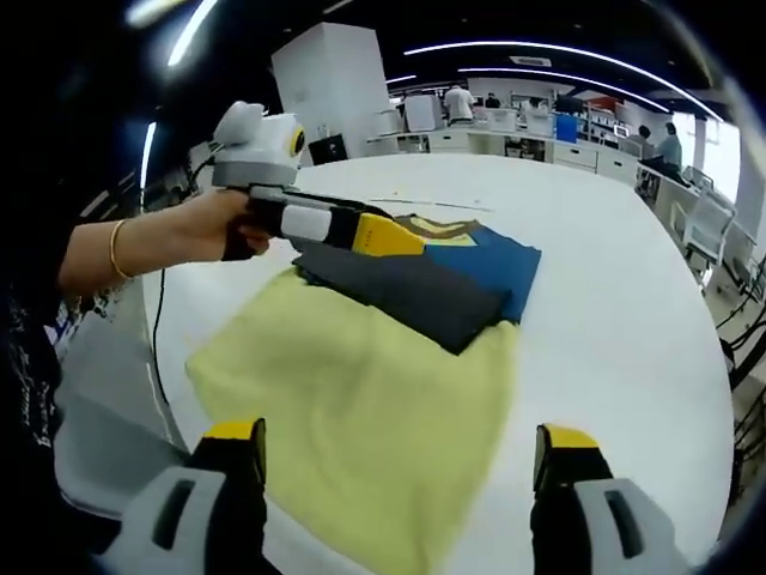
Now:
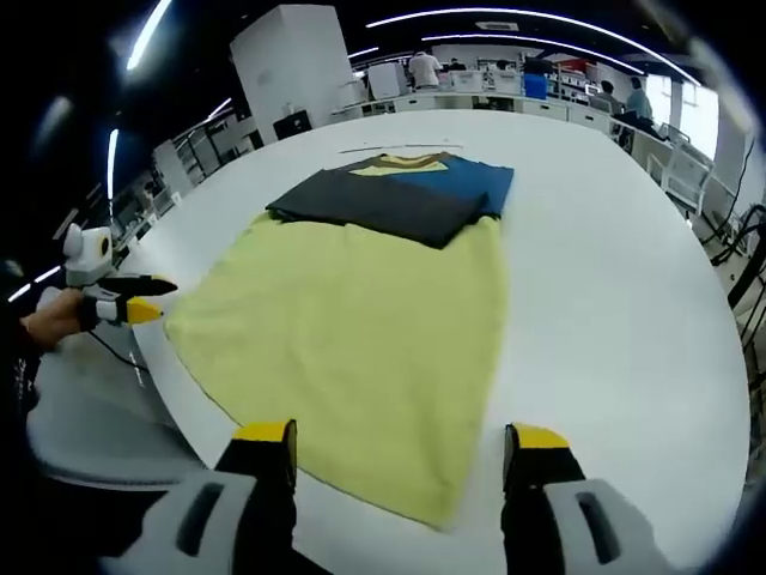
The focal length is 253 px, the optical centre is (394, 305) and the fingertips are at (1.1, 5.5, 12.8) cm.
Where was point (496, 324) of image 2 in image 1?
[494, 439]
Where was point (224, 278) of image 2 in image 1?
[246, 332]
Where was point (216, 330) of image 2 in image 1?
[237, 389]
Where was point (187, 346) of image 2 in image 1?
[208, 396]
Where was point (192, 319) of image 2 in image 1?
[214, 368]
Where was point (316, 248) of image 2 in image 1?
[337, 327]
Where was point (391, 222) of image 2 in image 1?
[413, 313]
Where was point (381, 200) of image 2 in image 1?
[405, 283]
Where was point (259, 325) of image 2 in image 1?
[279, 399]
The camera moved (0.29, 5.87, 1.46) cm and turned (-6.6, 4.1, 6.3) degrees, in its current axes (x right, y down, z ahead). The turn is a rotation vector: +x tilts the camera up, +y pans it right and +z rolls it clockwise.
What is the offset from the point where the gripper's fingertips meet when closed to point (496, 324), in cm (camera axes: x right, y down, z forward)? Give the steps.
In image 1: (494, 439)
Lens distortion: too large to triangulate
Depth: about 15.0 cm
Right of the camera: about 6.4 cm
Down from the camera: about 1.2 cm
From the fingertips = (right, down, depth) - fingertips = (6.4, 1.2, 15.0) - (1.1, 5.5, 12.8) = (5.3, -4.3, 2.2) cm
Between the fingers? no
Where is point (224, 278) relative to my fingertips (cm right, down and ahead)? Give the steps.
In image 1: (246, 332)
Lens distortion: too large to triangulate
Depth: about 25.3 cm
Right of the camera: about -20.4 cm
Down from the camera: about -3.3 cm
From the fingertips = (right, down, depth) - fingertips = (-20.4, -3.3, 25.3) - (1.1, 5.5, 12.8) = (-21.5, -8.8, 12.5) cm
Between the fingers? no
